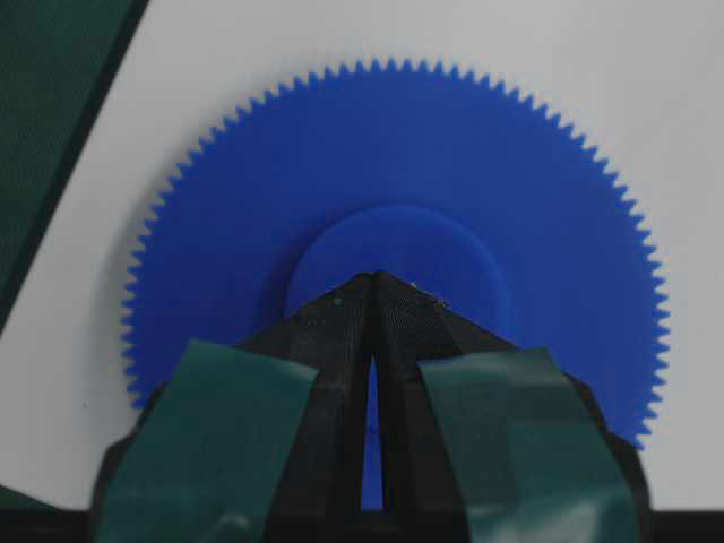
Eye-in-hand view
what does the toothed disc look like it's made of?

Plastic, by the look of it

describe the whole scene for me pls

A round blue gear with fine teeth around its rim and a raised round centre lies on a white surface. Two dark gripper fingers with teal patches reach in from the bottom of the view and cover part of it. A dark green ribbed surface shows at the left edge.

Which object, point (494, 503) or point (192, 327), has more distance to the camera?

point (192, 327)

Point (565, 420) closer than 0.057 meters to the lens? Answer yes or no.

no

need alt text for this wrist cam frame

A gripper with teal-padded fingers is positioned over a blue gear on a white surface.

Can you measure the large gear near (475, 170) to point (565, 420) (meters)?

around 0.119 meters

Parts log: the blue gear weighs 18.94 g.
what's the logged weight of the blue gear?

18.94 g

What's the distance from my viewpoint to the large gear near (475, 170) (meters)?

around 0.185 meters

